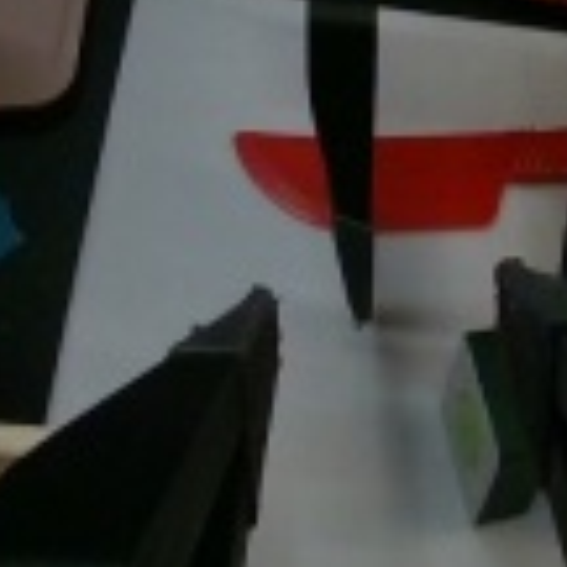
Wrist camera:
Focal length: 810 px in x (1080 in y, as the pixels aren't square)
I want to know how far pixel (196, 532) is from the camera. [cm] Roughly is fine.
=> ~10 cm.
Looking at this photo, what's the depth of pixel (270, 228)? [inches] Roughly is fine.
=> ~11 in.
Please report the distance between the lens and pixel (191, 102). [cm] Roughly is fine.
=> ~31 cm.
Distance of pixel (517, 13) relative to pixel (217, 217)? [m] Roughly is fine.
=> ~0.16 m.
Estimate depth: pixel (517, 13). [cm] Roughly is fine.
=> ~35 cm.
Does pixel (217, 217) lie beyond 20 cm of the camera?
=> Yes.
